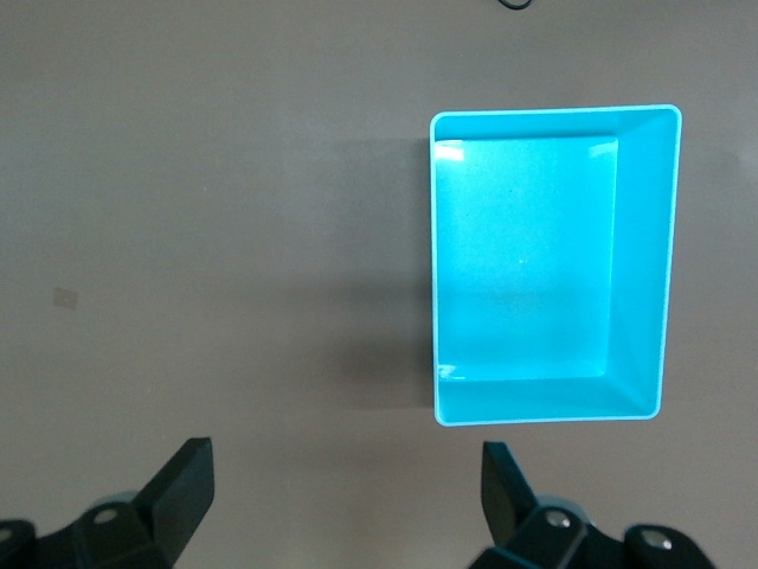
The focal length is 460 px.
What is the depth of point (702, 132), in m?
0.527
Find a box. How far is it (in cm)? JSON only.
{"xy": [646, 261], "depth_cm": 48.4}
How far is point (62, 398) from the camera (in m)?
0.589
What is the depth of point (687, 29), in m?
0.510
